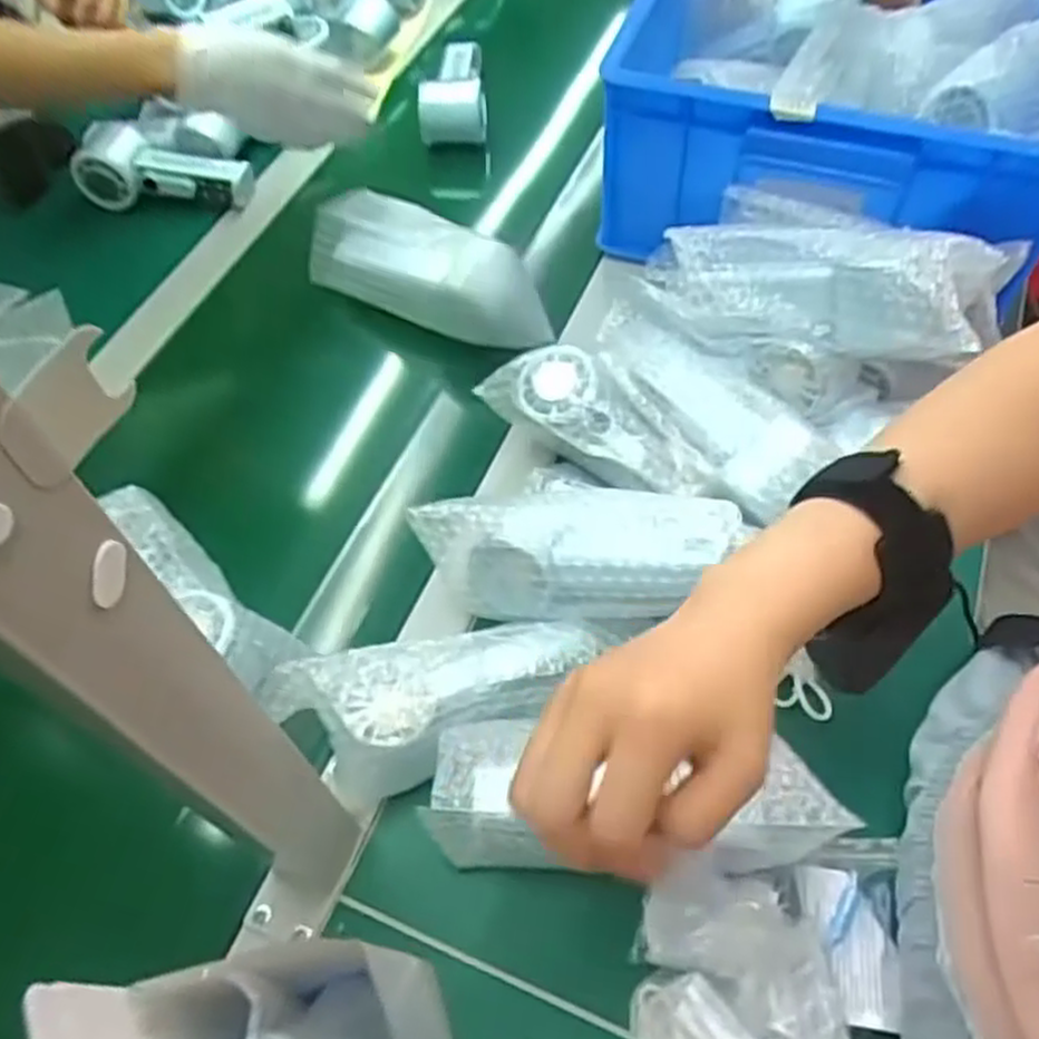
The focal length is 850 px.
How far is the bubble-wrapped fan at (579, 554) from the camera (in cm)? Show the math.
Endpoints: (412, 531), (751, 531)
True span ~ 19.6 cm
Apparent span = 751 - 412 = 339 px
Distance = focal length * true span / apparent span = 850 * 19.6 / 339 = 49.1 cm
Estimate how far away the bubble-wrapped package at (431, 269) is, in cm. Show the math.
Endpoints: (311, 234), (553, 333)
True span ~ 21.0 cm
Apparent span = sqrt((553 - 311)**2 + (333 - 234)**2) = 261 px
Distance = focal length * true span / apparent span = 850 * 21.0 / 261 = 68.4 cm
